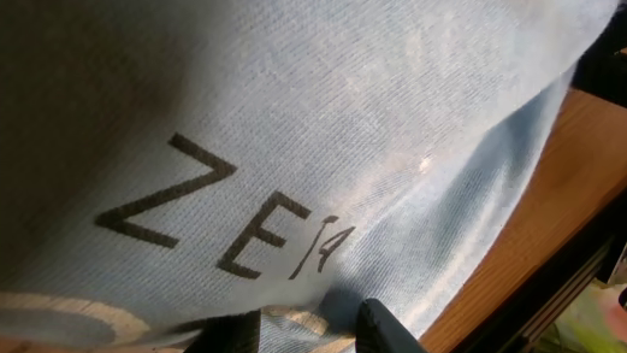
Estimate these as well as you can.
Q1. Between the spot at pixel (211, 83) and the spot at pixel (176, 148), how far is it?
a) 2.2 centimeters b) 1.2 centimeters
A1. b)

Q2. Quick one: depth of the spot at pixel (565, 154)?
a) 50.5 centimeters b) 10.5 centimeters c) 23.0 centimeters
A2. c)

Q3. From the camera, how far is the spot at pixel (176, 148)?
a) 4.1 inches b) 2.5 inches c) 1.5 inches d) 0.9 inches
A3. b)

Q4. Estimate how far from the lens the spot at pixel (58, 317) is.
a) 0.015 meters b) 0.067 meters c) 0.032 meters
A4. b)

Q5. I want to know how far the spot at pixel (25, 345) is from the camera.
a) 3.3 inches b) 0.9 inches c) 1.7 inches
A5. a)

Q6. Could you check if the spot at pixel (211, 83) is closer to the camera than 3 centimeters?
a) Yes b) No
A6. b)

